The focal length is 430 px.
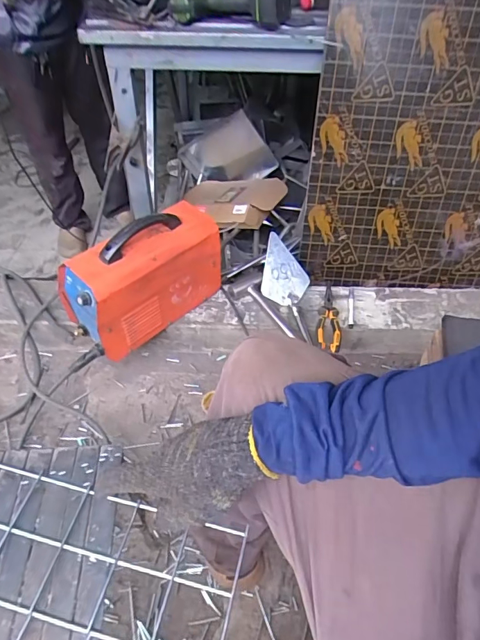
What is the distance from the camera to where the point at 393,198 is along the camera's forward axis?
1.047 metres

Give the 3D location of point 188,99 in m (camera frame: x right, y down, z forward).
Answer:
(-0.231, -0.984, 1.913)

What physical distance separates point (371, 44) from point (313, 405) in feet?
2.663

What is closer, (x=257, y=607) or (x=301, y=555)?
(x=301, y=555)

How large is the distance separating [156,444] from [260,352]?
552mm

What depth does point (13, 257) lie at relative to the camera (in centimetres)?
169.3

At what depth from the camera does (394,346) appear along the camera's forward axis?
104.0cm

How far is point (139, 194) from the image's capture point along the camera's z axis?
1.221m

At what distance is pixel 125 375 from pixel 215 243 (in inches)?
14.83

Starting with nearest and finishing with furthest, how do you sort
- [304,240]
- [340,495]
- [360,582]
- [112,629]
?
1. [360,582]
2. [340,495]
3. [112,629]
4. [304,240]

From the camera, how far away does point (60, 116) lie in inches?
54.10

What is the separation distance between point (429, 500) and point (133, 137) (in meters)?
0.958

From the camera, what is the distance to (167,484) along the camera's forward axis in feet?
1.208

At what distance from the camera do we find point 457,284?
1167mm

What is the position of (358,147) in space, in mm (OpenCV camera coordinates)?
(271, -395, 980)

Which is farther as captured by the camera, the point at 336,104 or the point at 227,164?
the point at 227,164

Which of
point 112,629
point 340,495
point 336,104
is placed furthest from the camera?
point 336,104

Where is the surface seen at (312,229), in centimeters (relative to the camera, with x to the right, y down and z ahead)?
(18.5, -23.1, 109.2)

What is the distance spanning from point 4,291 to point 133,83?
0.569 meters

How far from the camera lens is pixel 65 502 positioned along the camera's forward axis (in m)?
0.433

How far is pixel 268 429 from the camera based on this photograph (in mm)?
354

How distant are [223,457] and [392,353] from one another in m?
0.801
